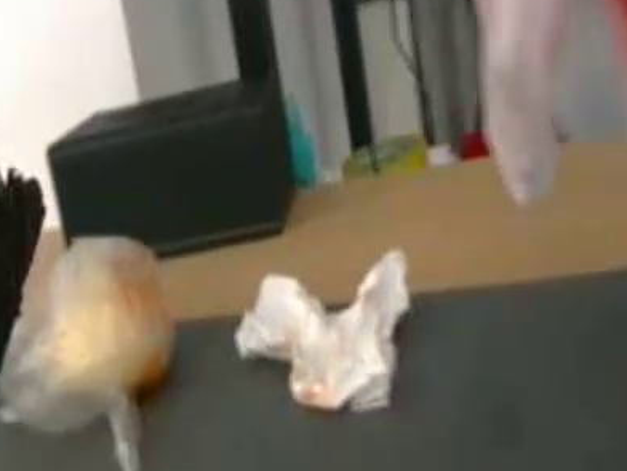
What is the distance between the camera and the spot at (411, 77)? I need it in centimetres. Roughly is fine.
198
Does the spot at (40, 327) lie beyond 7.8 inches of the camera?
yep
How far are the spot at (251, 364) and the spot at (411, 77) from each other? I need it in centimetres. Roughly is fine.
156
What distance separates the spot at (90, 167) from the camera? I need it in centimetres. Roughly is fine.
68
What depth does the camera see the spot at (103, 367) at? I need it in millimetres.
446
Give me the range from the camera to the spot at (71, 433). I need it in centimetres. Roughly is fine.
46
